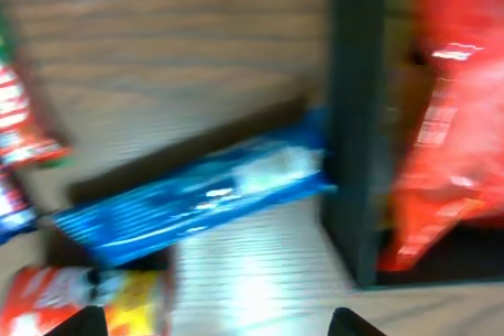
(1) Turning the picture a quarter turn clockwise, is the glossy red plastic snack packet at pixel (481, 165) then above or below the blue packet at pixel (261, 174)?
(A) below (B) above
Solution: (A)
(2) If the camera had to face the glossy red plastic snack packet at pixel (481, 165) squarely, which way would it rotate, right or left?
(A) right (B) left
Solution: (A)
